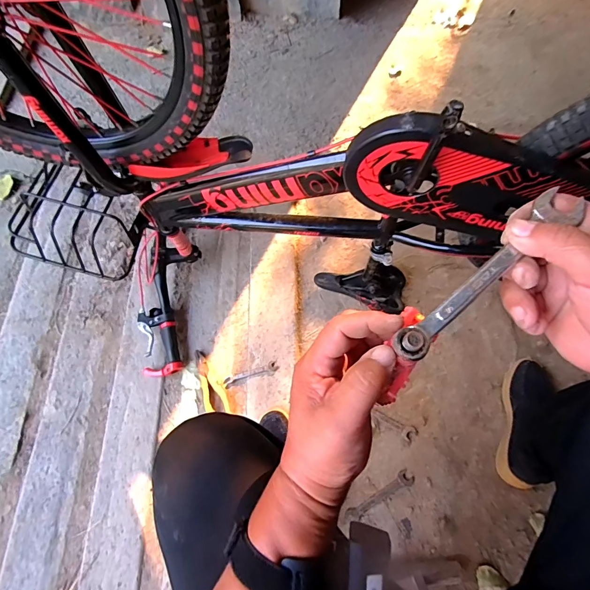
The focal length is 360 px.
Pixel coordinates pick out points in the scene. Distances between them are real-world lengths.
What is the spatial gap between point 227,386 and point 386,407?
35.7 centimetres

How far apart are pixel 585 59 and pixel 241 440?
1.800 meters

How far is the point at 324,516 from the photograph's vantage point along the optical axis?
25.0 centimetres

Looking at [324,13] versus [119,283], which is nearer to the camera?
[119,283]

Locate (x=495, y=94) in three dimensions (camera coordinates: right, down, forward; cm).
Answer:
(68.0, -68.0, 123.3)

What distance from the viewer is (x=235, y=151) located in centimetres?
57.3

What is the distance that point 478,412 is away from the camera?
80.7 centimetres

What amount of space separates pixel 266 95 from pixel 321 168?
0.838 metres

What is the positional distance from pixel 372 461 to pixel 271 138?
93.5 centimetres

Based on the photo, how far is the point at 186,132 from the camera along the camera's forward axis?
49.3 cm

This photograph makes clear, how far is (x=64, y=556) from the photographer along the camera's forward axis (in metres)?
0.693

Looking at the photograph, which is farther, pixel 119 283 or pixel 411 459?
pixel 119 283

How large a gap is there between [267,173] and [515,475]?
0.741 metres

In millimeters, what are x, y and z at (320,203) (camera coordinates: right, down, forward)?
(72, -262, 1043)

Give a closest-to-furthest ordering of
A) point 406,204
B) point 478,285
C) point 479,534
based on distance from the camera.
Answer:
point 478,285
point 406,204
point 479,534

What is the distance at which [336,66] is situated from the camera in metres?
1.251

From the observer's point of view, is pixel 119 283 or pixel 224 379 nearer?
pixel 224 379

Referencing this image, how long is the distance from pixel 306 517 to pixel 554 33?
189.0 cm

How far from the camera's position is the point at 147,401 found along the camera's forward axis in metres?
0.807

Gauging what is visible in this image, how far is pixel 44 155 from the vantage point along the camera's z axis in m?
0.560

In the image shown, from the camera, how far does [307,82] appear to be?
3.966 feet

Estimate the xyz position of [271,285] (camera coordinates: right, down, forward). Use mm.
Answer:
(-60, -23, 916)

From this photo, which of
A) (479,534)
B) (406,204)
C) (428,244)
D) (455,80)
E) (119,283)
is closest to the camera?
(406,204)
